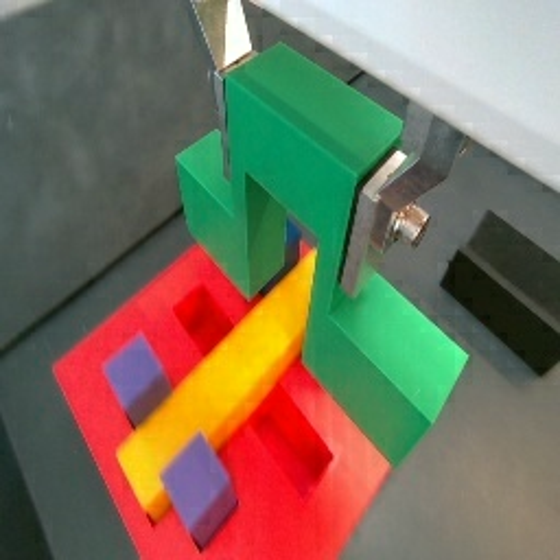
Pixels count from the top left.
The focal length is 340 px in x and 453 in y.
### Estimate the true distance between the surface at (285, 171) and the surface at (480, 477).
29.2 cm

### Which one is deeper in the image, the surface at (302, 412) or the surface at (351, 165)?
The surface at (302, 412)

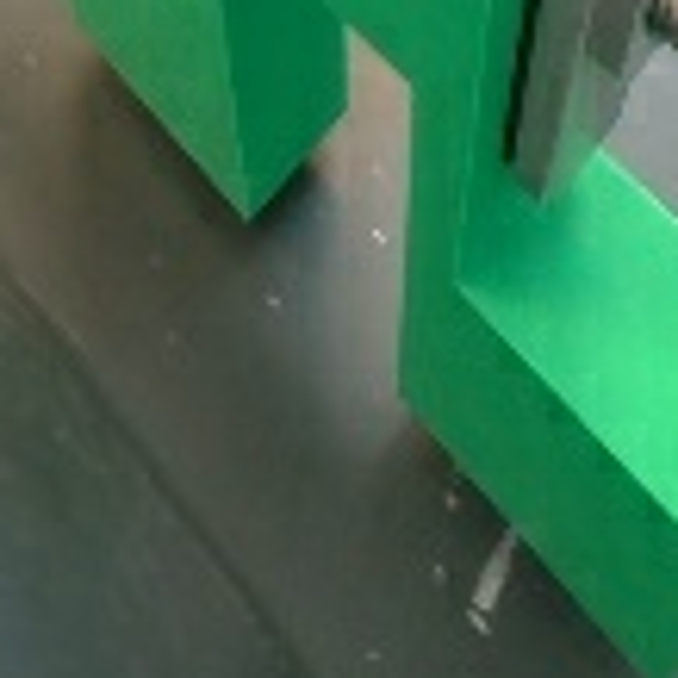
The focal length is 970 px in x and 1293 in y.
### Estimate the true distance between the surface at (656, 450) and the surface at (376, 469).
7.0 cm

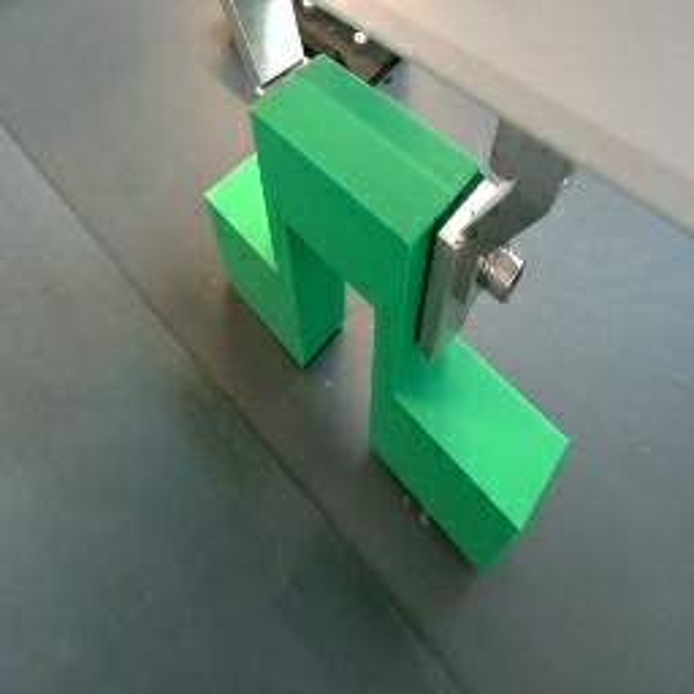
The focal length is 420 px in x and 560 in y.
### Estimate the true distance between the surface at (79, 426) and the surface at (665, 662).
23.8 cm

